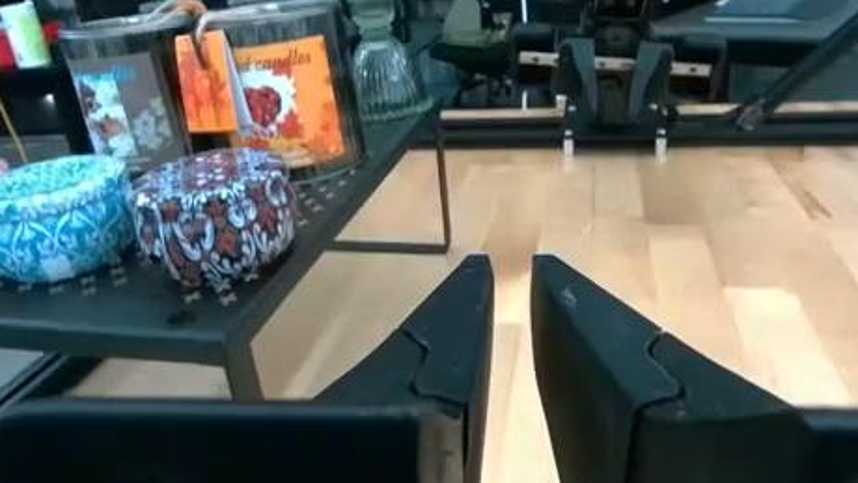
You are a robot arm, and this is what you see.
What is the current distance between the fingertips and the orange tag at [207, 96]?
25.0 centimeters, roughly.

left or right for the purple patterned round tin at [215, 198]
Going by the photo, left.

Does the TCP fall short of the blue patterned round tin at [49, 213] after 18 centimeters along its heading?
no

Relative to the gripper, how far over to the left or right is the blue patterned round tin at [49, 213]?
16.9 centimeters to the left.

